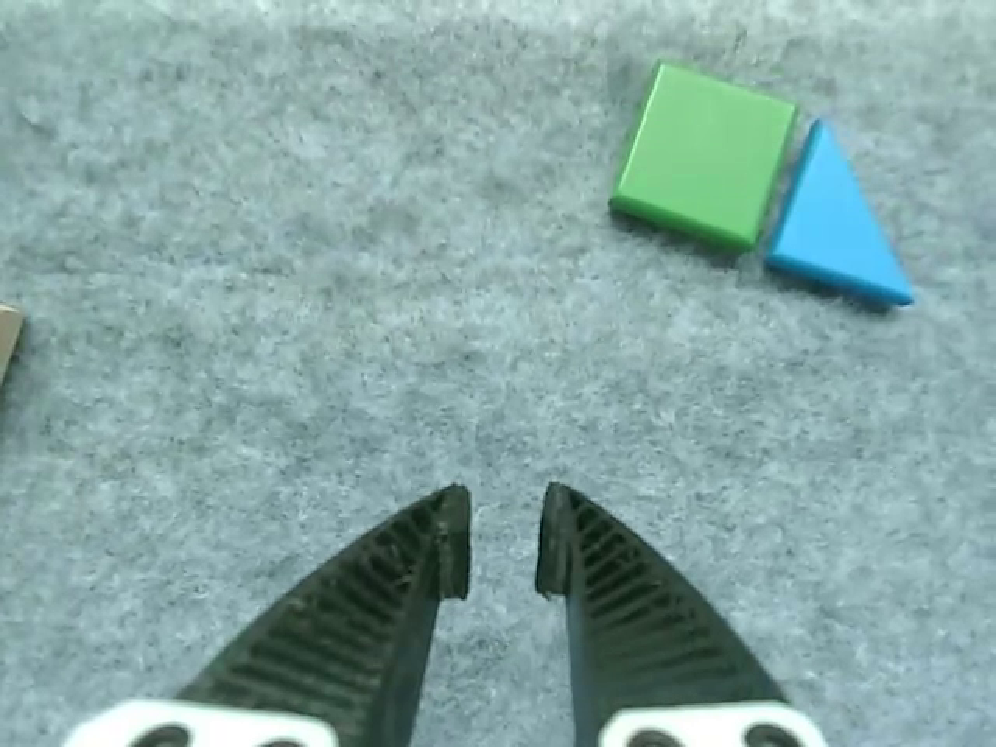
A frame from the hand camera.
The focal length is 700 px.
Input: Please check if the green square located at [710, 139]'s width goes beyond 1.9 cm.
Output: Yes
